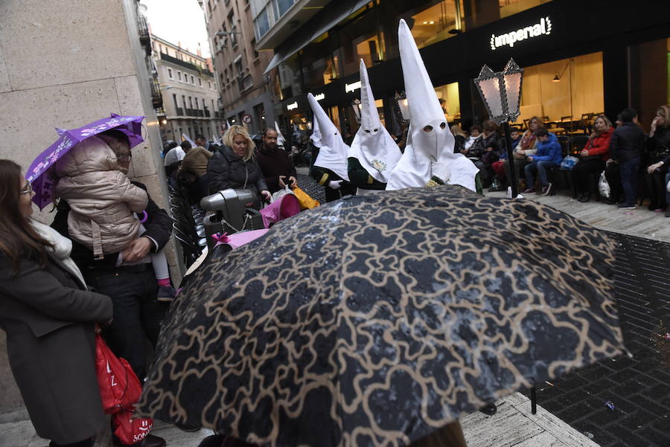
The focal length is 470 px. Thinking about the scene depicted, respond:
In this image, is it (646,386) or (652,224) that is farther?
(652,224)

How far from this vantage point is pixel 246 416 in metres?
1.11

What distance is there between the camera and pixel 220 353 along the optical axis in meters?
1.23

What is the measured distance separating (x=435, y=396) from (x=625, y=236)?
23.0 ft

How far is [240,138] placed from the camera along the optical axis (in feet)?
16.3

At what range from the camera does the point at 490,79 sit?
6.54 m

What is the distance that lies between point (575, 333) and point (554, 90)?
41.7ft

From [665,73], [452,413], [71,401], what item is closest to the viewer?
[452,413]

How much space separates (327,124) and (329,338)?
19.5 feet

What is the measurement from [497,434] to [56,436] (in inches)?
96.9

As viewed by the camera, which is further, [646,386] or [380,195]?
[646,386]

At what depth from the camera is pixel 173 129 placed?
59812mm

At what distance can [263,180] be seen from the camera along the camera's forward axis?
5184 mm

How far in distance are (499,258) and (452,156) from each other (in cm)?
312

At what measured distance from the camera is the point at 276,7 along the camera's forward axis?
24.0 m

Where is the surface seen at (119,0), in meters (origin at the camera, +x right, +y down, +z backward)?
(-1.58, -1.64, -3.42)

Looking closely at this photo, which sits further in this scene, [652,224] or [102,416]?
[652,224]

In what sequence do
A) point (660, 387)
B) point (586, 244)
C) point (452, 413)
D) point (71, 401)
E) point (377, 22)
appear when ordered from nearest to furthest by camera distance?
point (452, 413) → point (586, 244) → point (71, 401) → point (660, 387) → point (377, 22)

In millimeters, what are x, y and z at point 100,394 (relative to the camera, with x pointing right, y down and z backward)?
(-1289, 943, -2566)

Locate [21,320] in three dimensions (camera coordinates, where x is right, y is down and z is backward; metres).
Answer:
(-1.54, 0.47, -2.29)

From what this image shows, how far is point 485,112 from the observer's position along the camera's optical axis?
14.5 m

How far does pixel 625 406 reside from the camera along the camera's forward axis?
3090 mm

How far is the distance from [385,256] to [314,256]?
20 centimetres
